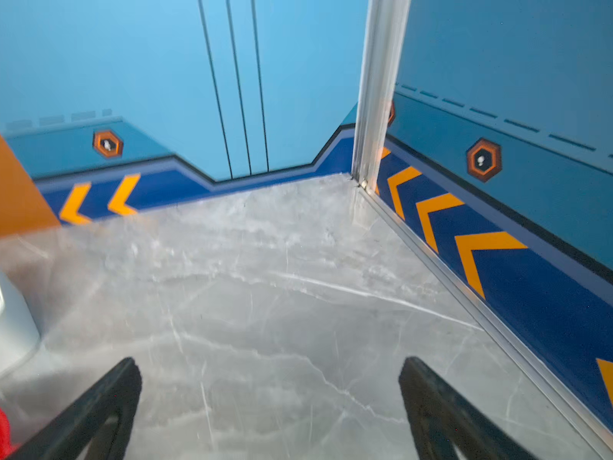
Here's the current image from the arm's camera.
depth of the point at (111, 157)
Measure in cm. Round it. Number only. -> 39
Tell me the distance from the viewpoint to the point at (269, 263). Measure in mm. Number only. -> 343
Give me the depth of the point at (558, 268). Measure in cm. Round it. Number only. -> 28
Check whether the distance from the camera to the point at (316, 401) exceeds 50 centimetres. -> No
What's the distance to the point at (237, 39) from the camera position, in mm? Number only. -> 364
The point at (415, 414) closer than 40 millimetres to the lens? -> No
